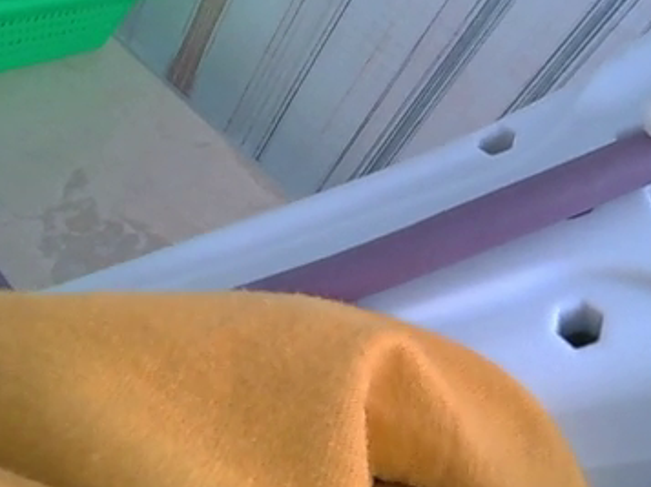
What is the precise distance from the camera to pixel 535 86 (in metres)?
0.580

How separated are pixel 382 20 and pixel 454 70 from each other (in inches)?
3.10

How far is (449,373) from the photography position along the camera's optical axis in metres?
0.077

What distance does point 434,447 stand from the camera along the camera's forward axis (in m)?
0.075

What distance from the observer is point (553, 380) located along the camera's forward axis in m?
0.086

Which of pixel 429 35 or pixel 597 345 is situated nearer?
pixel 597 345

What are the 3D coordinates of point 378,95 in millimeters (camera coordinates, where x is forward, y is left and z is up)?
(654, -49, 135)

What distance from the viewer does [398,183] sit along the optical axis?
111 millimetres

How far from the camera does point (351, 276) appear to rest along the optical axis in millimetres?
94

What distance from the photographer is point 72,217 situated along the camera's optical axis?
1.709 feet

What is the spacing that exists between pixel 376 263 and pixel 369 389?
26mm

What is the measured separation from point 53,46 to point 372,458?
595 mm

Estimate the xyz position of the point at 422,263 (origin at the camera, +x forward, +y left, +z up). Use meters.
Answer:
(0.093, -0.013, -0.003)

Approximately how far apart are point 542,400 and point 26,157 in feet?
1.713

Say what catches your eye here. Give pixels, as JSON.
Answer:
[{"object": "purple cable", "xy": [562, 190]}]

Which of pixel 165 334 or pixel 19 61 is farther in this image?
pixel 19 61

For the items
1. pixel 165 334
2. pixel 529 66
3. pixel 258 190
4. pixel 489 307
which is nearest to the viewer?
pixel 165 334

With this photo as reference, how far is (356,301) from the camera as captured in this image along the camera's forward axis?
0.307 feet
